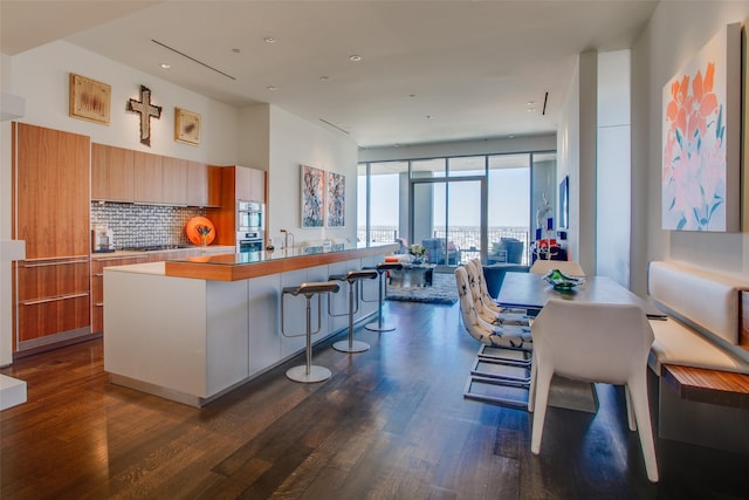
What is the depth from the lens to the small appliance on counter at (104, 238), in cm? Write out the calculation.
Opposite edges: (102, 224), (102, 252)
True span parallel to the image plane: about 32.4 cm
Span in pixels = 252 - 224 = 28 px
Focal length: about 420 px
Depth = focal length * true span / span in pixels = 420 * 32.4 / 28 = 486.0 cm
